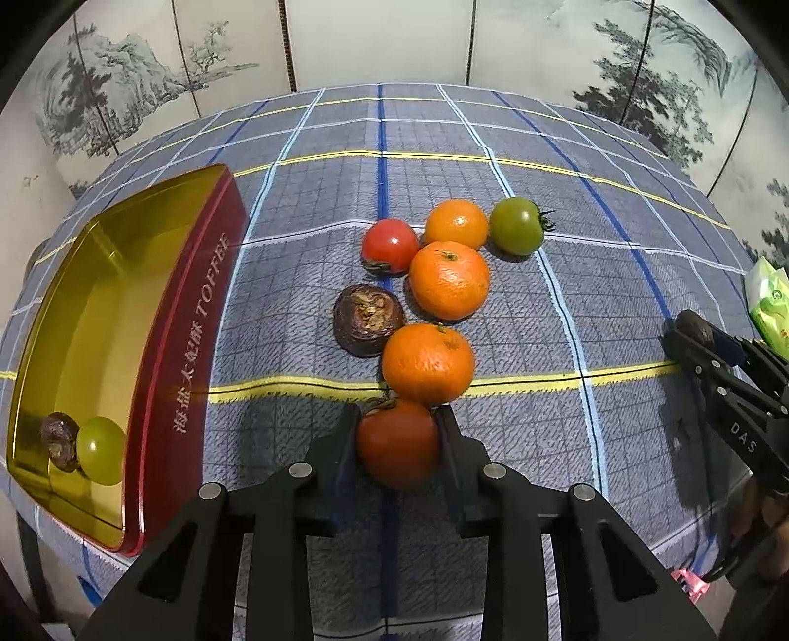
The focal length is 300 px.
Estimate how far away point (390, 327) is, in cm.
13.2
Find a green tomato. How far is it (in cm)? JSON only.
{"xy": [517, 226], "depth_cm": 15.6}
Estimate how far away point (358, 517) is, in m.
0.105
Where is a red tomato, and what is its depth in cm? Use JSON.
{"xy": [397, 444], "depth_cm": 9.5}
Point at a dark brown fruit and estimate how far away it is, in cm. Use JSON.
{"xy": [368, 319], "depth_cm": 13.1}
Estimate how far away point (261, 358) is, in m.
0.140
